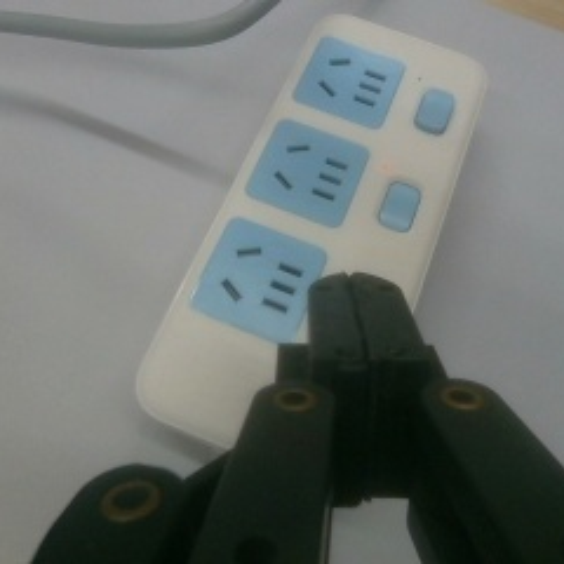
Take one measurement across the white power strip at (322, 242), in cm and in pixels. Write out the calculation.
Actual size ≈ 7.0 cm
Endpoints: (228, 196), (419, 291)
Apparent size = √((419 − 228)² + (291 − 196)²) = 213 px
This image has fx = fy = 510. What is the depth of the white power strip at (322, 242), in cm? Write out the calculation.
Depth = focal length × actual size / apparent size = 510 × 7.0 / 213 = 16.8 cm
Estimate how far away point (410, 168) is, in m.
0.177
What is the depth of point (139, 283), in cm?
18.7
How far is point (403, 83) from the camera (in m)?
0.189
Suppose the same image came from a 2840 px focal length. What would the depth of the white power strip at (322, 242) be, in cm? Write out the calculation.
Depth = focal length × actual size / apparent size = 2840 × 7.0 / 213 = 93.3 cm
